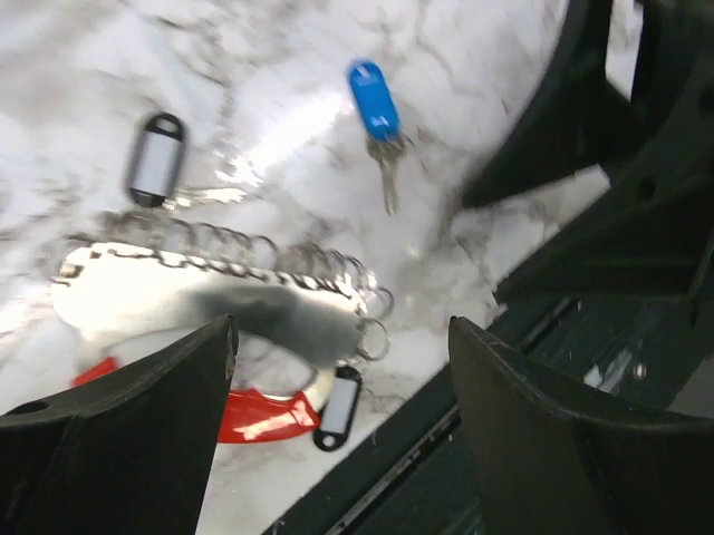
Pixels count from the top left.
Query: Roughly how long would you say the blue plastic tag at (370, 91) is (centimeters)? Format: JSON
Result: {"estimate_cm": 4.9}
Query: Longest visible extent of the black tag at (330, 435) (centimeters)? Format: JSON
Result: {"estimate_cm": 4.7}
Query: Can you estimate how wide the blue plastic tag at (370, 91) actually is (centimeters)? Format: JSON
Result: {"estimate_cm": 2.1}
